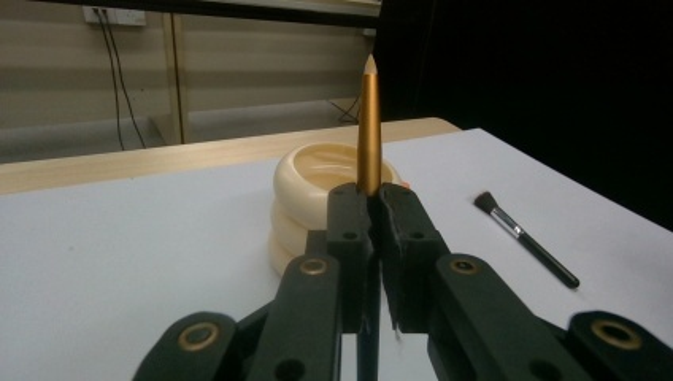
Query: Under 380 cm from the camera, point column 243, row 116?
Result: Yes.
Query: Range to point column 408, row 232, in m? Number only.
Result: 0.078
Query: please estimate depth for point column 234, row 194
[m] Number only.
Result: 0.369
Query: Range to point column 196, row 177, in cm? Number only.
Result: 38.3
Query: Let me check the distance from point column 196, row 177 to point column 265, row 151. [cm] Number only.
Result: 13.0
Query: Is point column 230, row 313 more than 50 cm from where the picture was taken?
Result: No.
